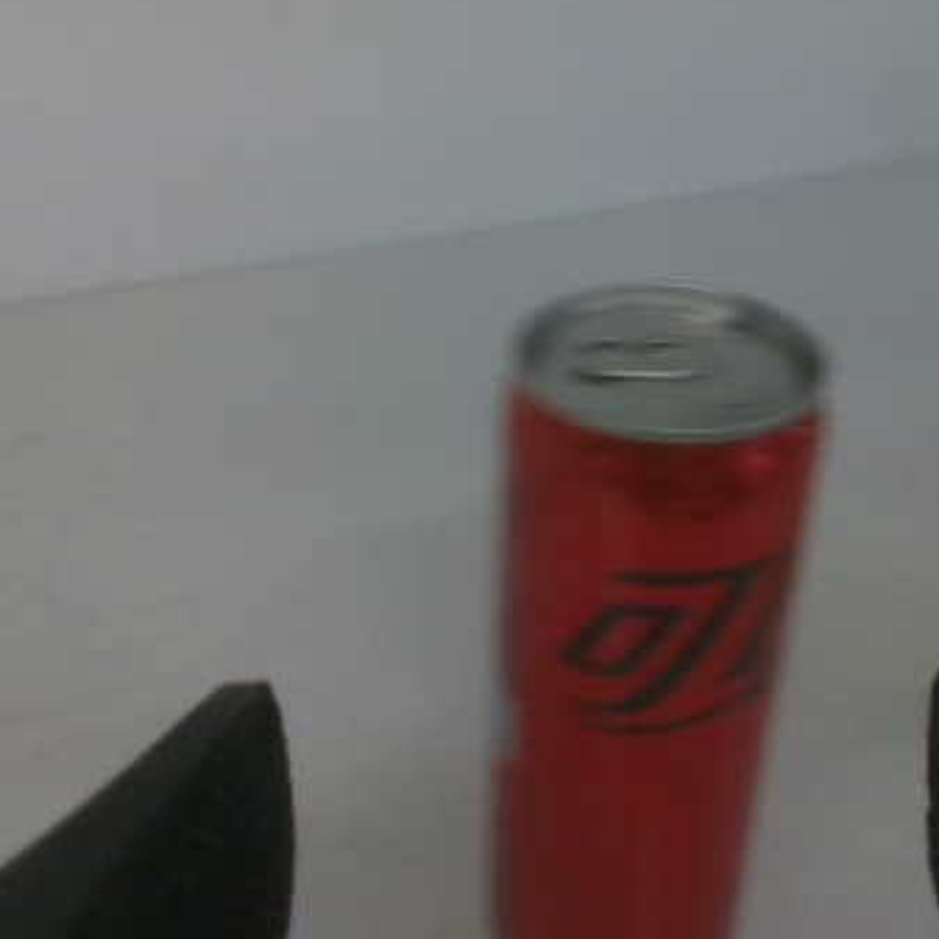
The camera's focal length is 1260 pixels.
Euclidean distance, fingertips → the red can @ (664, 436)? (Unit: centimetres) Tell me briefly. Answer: About 7.7cm.
